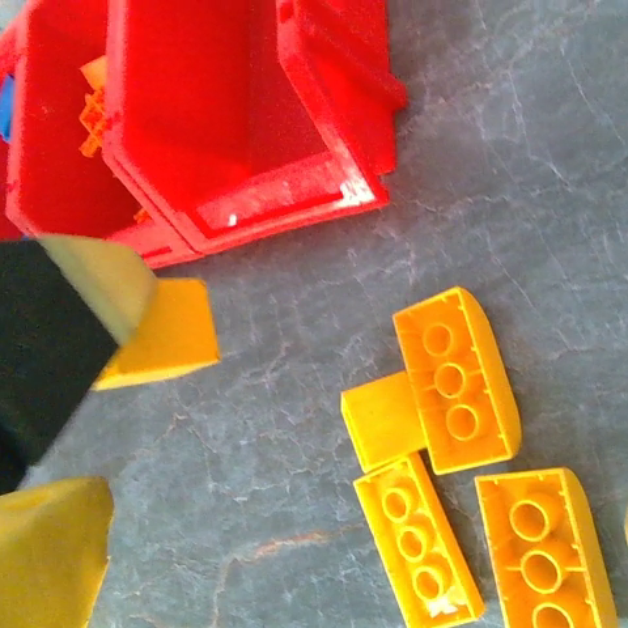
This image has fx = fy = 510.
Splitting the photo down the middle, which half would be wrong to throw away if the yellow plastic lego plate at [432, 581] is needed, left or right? right
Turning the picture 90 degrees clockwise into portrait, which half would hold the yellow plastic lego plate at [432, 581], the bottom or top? bottom
